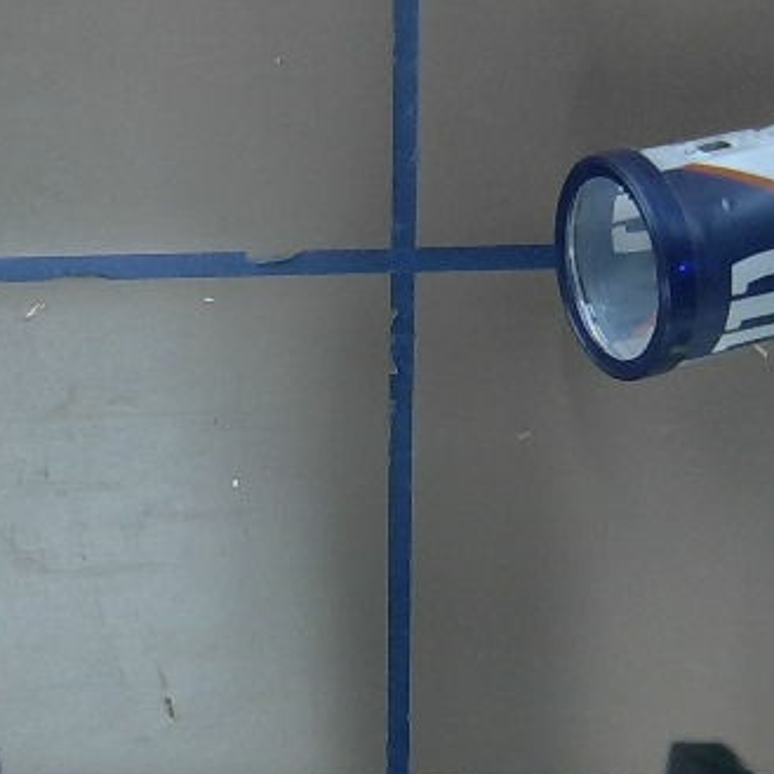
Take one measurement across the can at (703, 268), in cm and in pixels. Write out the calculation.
Actual span ≈ 6.5 cm
Opposite edges: (682, 144), (717, 350)
Span in the image = √((717 - 682)² + (350 - 144)²) = 209 px
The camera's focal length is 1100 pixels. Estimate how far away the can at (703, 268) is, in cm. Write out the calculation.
Distance = focal length × actual span / span in the image = 1100 × 6.5 / 209 = 34.2 cm
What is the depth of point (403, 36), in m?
0.429
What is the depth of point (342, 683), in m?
0.489
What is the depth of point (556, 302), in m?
0.451
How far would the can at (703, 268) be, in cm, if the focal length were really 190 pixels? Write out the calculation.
Distance = focal length × actual span / span in the image = 190 × 6.5 / 209 = 5.9 cm
